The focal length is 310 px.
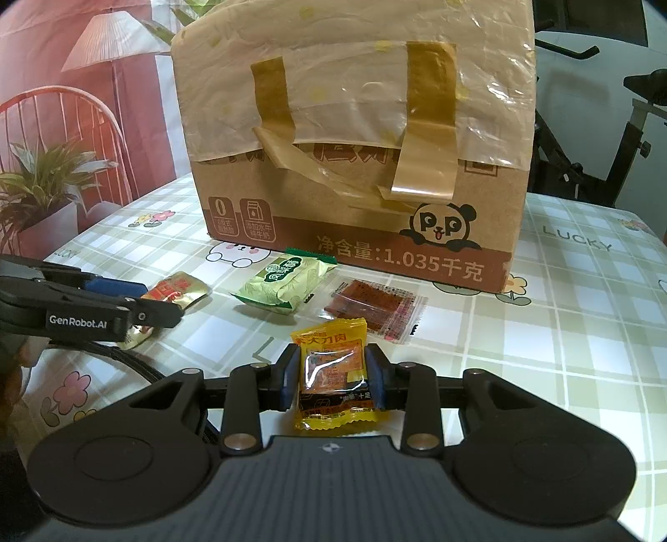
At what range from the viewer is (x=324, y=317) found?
0.200 meters

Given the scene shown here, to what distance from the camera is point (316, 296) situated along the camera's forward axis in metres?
0.218

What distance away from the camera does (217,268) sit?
26.7 centimetres

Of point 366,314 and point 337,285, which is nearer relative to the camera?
point 366,314

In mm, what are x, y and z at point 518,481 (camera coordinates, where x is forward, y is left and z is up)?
(39, -33, -37)

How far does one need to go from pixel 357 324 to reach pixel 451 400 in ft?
0.252

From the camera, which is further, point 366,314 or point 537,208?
point 537,208

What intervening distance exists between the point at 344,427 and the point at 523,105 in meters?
0.184

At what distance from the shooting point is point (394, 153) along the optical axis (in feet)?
0.582

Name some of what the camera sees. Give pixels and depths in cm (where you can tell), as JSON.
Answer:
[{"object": "large cardboard box", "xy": [358, 158], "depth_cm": 19.0}, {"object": "potted plant", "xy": [37, 187]}, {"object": "yellow snack packet", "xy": [333, 375], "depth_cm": 13.0}]

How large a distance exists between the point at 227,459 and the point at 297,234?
21.3cm

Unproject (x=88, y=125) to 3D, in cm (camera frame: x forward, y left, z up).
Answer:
(40.3, 45.9, 28.4)

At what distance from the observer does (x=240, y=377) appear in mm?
85

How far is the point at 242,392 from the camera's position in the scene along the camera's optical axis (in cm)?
7.6

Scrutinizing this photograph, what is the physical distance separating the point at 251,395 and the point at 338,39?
0.188m

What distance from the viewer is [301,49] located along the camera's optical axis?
15.9 centimetres

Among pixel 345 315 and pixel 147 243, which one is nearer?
pixel 345 315

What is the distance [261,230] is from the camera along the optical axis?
26.8 centimetres
